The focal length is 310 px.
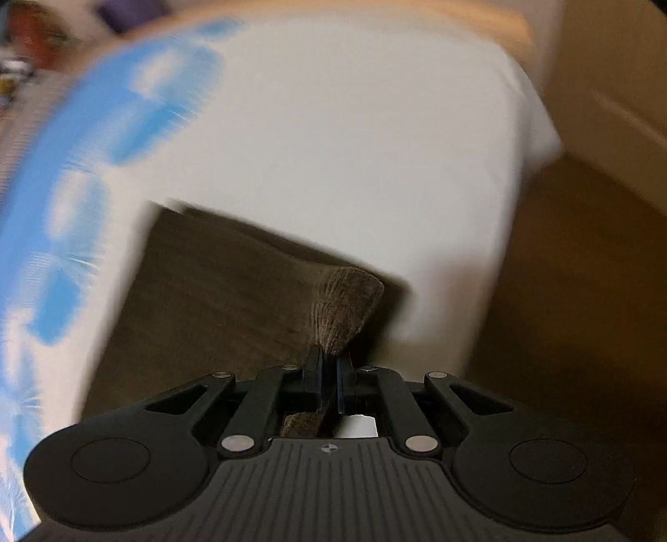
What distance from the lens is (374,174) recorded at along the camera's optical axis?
248mm

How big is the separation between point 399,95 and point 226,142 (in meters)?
0.19

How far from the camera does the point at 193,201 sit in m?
0.29

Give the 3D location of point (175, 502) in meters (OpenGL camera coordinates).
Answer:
(-0.026, -0.037, -0.037)

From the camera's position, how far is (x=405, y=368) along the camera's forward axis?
0.638 ft

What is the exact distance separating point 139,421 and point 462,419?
0.248 ft

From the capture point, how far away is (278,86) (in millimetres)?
319

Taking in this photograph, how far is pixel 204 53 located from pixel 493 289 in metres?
0.56

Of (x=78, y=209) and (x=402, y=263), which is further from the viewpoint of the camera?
(x=78, y=209)

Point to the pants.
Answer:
[233, 292]

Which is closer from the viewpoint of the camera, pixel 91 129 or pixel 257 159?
pixel 257 159

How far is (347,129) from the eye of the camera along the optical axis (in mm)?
271

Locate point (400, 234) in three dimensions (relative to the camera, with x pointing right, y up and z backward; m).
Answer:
(0.051, 0.034, -0.225)

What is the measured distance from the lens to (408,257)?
8.59 inches

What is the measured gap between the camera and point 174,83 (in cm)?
39.4

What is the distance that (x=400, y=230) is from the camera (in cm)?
22.6

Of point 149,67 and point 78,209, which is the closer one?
point 78,209

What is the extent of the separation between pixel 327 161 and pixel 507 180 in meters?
0.16
